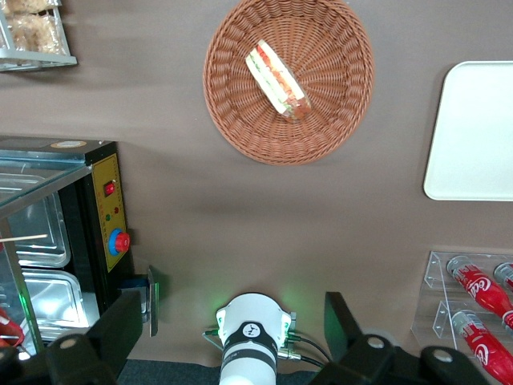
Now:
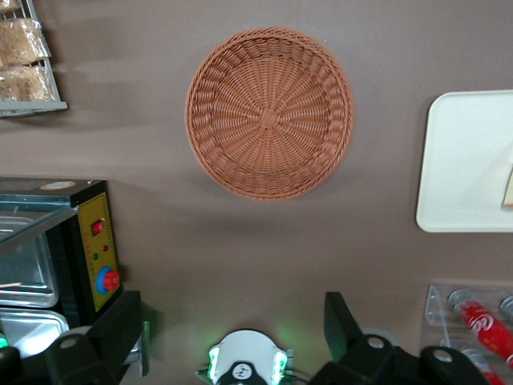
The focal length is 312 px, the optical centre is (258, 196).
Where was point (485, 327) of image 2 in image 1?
[483, 288]
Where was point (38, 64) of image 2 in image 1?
[47, 14]
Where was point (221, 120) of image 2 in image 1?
[238, 82]
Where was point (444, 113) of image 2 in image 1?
[461, 82]
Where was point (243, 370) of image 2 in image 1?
[252, 329]
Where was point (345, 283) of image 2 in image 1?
[351, 249]
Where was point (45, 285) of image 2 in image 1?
[55, 246]
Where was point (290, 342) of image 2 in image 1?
[294, 305]
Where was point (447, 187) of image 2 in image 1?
[456, 156]
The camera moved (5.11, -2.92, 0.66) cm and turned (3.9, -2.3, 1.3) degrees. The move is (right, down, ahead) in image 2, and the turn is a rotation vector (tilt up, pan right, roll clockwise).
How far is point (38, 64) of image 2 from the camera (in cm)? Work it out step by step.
In image 1: (47, 14)
Lens distortion: small
With the camera's turn undone = (47, 14) rotated by (-3.9, 2.3, -1.3) degrees = (68, 50)
Disparity in x = 68 - 38 = 30 px
Pixels from centre = 68 - 258 = -190 px
Depth = (focal length × move right - pixels from centre × move ahead) / disparity = (312 × 5.11 - (-190) × 0.66) / 30 = (1594.32 - (-125.4)) / 30 = 1719.72 / 30 = 57.3 cm
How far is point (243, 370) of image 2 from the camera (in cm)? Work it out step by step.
In image 1: (252, 329)
Lens distortion: small
With the camera's turn undone = (252, 329) rotated by (-3.9, 2.3, -1.3) degrees = (268, 355)
Disparity in x = 268 - 243 = 25 px
Pixels from centre = 268 - 258 = 10 px
Depth = (focal length × move right - pixels from centre × move ahead) / disparity = (312 × 5.11 - 10 × 0.66) / 25 = (1594.32 - 6.6) / 25 = 1587.72 / 25 = 63.5 cm
